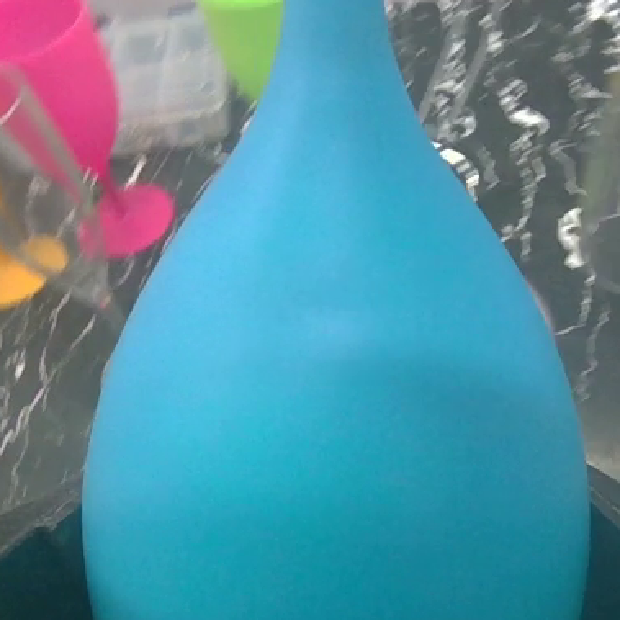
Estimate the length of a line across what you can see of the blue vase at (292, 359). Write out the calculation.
Real size ≈ 5.8 cm
Opposite edges: (112, 359), (558, 359)
Size in the image = 558 - 112 = 446 px
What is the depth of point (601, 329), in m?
0.437
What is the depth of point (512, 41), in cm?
60.6
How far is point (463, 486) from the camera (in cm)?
8.1
